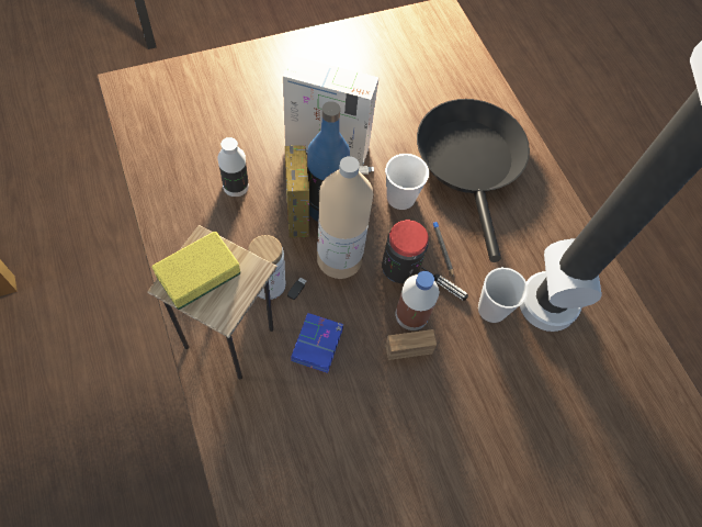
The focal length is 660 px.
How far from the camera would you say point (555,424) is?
1.170 m
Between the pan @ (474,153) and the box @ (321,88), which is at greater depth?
the pan
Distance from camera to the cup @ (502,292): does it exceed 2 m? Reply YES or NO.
NO
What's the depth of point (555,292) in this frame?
1.122 m
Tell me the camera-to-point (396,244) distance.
1.176 m
